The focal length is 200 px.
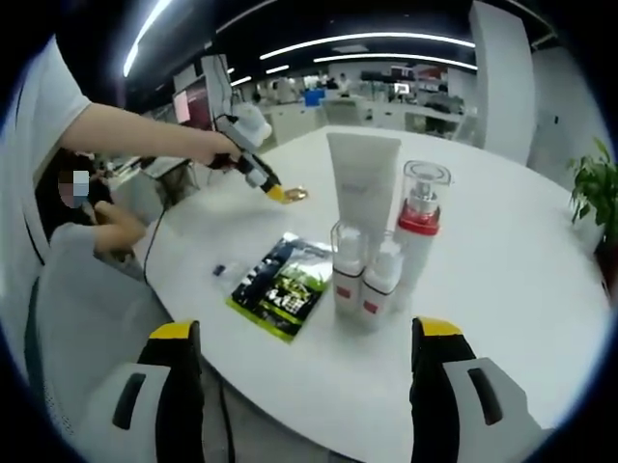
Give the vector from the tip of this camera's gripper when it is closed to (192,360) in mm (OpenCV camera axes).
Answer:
(-61, 1, -61)

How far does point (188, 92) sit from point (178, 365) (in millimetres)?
844

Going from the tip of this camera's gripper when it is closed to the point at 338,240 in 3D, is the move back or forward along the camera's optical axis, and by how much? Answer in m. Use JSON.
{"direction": "forward", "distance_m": 0.036}

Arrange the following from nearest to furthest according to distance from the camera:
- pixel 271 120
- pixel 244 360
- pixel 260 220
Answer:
pixel 244 360 → pixel 260 220 → pixel 271 120

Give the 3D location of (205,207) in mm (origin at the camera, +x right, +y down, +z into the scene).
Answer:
(-269, -67, 501)

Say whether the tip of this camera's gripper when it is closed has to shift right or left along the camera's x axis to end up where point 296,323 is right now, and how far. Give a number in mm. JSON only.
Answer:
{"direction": "left", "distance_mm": 22}

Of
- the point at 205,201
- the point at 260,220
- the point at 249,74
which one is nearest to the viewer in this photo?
the point at 260,220

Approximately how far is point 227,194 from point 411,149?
0.67m

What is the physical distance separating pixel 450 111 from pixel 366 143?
3037 millimetres

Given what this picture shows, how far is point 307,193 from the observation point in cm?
46.8

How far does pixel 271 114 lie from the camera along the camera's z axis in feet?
8.62

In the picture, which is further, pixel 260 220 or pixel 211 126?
pixel 211 126

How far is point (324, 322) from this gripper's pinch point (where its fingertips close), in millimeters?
108

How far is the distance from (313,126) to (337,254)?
8.562 feet

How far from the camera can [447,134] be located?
2.18 meters

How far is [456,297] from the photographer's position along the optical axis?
0.684 ft

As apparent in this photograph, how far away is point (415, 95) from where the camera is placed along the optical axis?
10.847 feet

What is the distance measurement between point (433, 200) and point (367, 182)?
0.182 ft

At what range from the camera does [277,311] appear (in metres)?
0.24

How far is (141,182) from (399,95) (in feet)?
16.31

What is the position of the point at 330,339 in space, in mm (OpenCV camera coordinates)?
(28, 119, 206)

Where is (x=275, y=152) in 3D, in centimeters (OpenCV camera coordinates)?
(-12.1, -32.4, 78.1)

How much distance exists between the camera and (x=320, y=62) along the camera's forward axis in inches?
149.99

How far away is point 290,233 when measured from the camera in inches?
14.18

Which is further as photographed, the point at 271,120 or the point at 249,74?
the point at 249,74

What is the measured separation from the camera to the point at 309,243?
1.092 ft

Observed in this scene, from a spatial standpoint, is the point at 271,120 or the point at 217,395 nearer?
the point at 217,395
